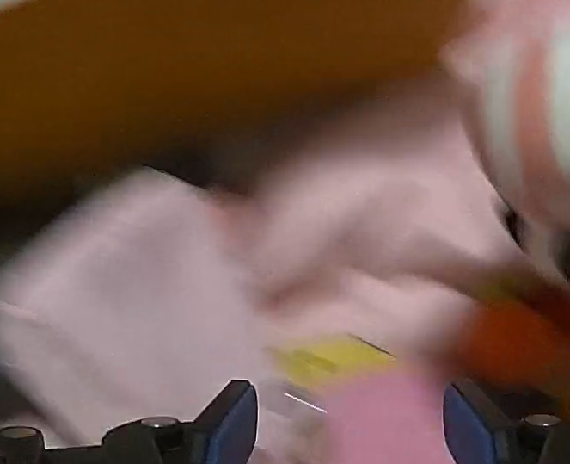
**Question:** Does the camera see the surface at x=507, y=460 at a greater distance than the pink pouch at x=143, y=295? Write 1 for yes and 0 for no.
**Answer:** 0

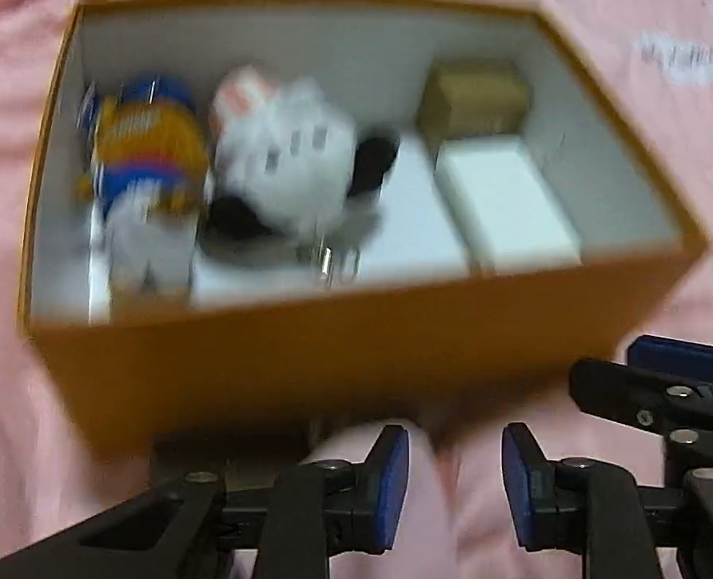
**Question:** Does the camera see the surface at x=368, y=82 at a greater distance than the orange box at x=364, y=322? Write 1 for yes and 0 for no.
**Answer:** 1

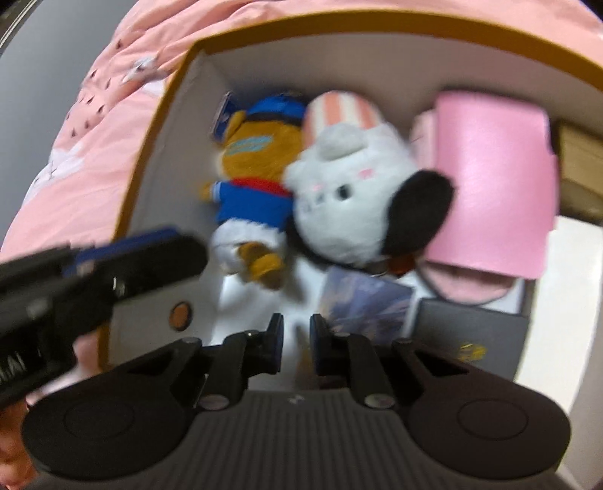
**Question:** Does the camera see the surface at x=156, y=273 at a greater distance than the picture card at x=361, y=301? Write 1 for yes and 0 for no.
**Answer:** 0

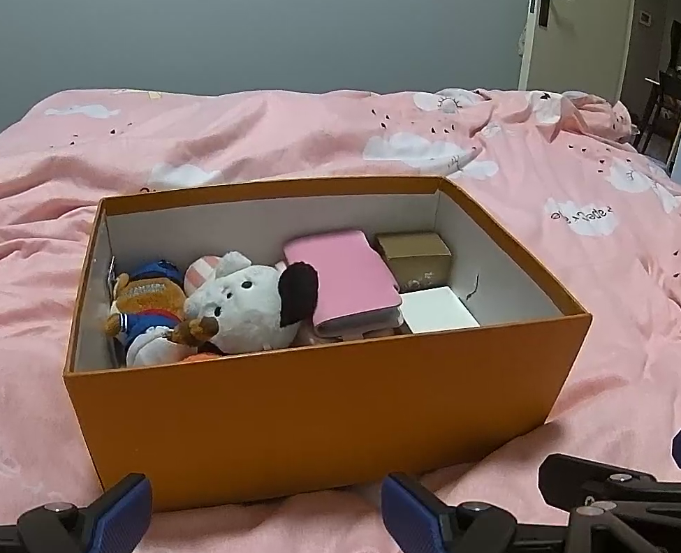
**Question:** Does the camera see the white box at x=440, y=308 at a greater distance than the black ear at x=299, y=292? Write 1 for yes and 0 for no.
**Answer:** 1

